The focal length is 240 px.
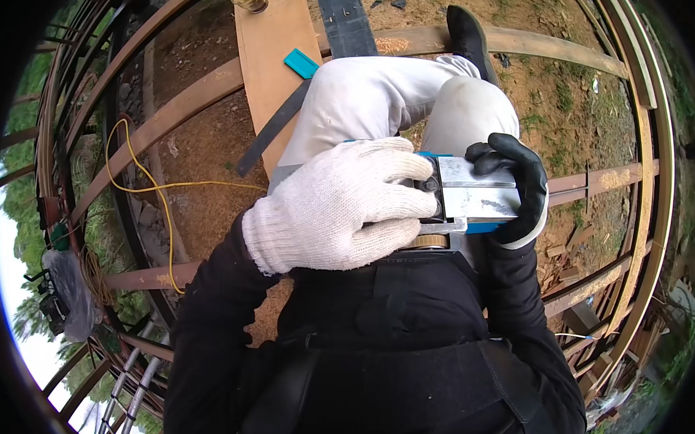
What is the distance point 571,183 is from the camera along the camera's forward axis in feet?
1.76

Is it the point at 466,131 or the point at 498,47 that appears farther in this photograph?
the point at 498,47

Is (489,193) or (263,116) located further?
(263,116)

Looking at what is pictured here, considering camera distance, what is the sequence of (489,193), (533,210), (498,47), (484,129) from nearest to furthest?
(533,210) < (489,193) < (484,129) < (498,47)

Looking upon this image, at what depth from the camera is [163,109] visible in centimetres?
50.3

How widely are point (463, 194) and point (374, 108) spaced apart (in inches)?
7.17

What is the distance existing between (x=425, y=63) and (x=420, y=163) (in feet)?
0.98

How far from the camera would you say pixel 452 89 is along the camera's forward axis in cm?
27.8

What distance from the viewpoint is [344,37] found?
416 millimetres

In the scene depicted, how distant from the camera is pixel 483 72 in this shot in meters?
0.45

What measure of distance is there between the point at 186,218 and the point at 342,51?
1921 millimetres

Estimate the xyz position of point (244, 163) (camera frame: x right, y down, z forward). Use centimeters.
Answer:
(-23.4, -12.1, 49.6)

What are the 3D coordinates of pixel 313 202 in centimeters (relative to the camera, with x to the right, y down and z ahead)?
(-2.5, -1.1, 17.6)

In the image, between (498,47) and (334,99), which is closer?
(334,99)

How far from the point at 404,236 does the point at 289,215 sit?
0.09 meters

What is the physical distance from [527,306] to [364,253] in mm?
265

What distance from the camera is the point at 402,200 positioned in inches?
7.20

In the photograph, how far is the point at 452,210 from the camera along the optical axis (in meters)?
0.21

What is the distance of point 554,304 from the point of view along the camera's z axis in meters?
0.67

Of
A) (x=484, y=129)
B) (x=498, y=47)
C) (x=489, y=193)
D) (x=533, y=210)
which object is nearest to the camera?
(x=533, y=210)

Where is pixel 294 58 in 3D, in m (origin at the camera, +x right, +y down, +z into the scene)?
(-0.119, -0.342, 0.420)

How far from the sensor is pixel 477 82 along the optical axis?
26.6cm

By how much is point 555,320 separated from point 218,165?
3.50m
